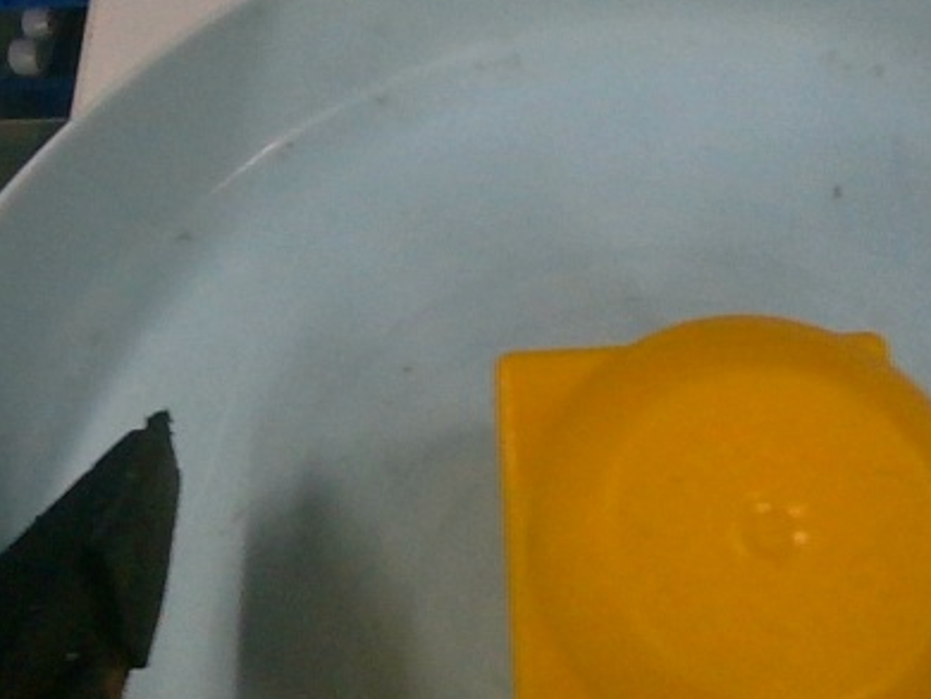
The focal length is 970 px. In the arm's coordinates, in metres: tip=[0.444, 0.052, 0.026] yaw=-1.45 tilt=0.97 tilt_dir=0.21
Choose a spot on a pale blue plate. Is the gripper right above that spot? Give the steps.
Pale blue plate: pixel (404, 137)
Where the gripper would land: (480, 469)
Offset right in the picture ≈ -0.008 m
Offset up in the picture ≈ 0.045 m
Picture right, in the arm's axes = (cos(yaw), sin(yaw)) = (cos(-1.45), sin(-1.45)) = (0.121, -0.993)
Picture up, in the arm's axes = (-sin(yaw), cos(yaw)) = (0.993, 0.121)
Move = offset right × picture right + offset up × picture up = -0.008 × (0.121, -0.993) + 0.045 × (0.993, 0.121) = (0.044, 0.013) m
Target = tip + move = (0.444, 0.052) + (0.044, 0.013) = (0.488, 0.065) m
Distance to move = √(0.044² + 0.013²) = 0.046 m
Lined up (within 0.02 m)? 0.046 ≥ 0.02, so no
